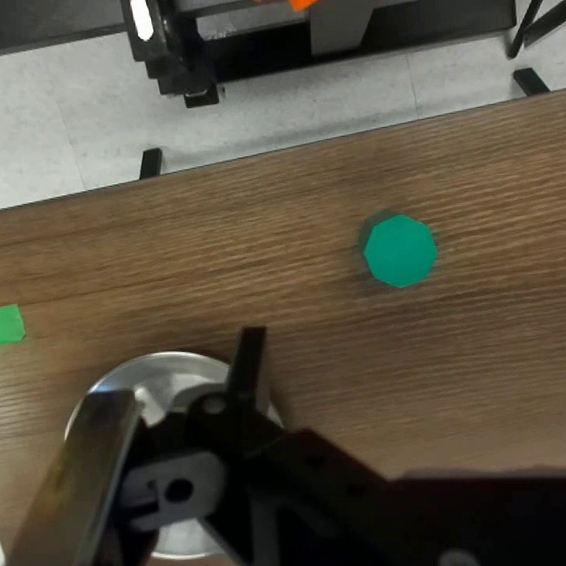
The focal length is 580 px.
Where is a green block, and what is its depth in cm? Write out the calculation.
Pixel: (398, 244)
Edge pixels: (362, 238), (434, 262)
Apparent size = √((434 − 362)² + (262 − 238)²) = 76 px
Physical size ≈ 4.3 cm
Depth = focal length × physical size ÷ apparent size = 580 × 4.3 ÷ 76 = 32.8 cm
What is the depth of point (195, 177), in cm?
35.1
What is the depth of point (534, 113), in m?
0.35
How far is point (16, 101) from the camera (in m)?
1.04
